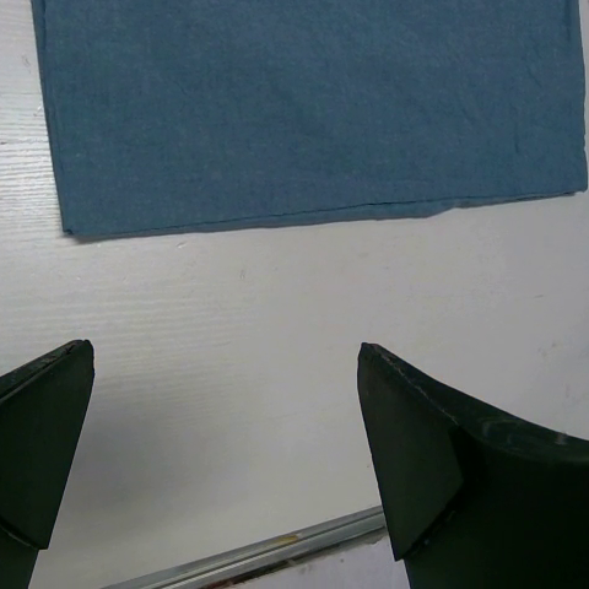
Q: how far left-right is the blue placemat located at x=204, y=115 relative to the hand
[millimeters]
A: I'd say 20 mm to the left.
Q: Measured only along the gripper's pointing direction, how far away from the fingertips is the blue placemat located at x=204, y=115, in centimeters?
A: About 22.2 cm along the axis.
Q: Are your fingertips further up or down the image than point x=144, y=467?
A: In the image, the fingertips appear further up.
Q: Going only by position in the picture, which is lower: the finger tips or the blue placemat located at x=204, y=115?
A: In the picture, the finger tips appear lower than the blue placemat located at x=204, y=115.
